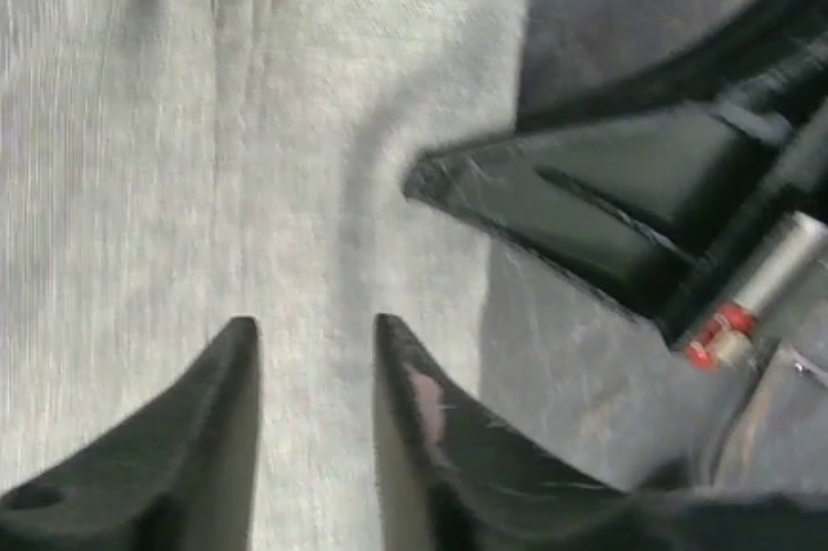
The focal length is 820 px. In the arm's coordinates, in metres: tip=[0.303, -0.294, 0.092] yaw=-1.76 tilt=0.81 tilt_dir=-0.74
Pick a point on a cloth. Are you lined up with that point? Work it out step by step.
Cloth: at (179, 57)
Spot straight below the gripper: (175, 249)
Error right in the image ~ 0.002 m
Error up in the image ~ 0.049 m
Image right, in the arm's axes = (cos(yaw), sin(yaw)) = (cos(-1.76), sin(-1.76)) = (-0.188, -0.982)
Image up, in the arm's axes = (-sin(yaw), cos(yaw)) = (0.982, -0.188)
Move = error right * image right + error up * image up = 0.002 * (-0.188, -0.982) + 0.049 * (0.982, -0.188) = (0.048, -0.011) m
Target = tip + move = (0.303, -0.294) + (0.048, -0.011) = (0.351, -0.305) m
Distance to move = sqrt(0.048**2 + (-0.011)**2) = 0.049 m
Lined up (within 0.02 m)? 0.049 >= 0.02, so no
